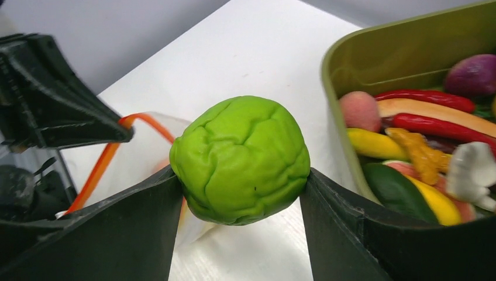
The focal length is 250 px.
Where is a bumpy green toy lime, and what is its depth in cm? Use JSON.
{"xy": [240, 154], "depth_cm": 10.4}
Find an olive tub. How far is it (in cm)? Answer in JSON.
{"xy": [409, 47], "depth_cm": 36.4}
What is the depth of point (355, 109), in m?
0.365
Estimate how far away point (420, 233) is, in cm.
4.8
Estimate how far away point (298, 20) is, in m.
0.628
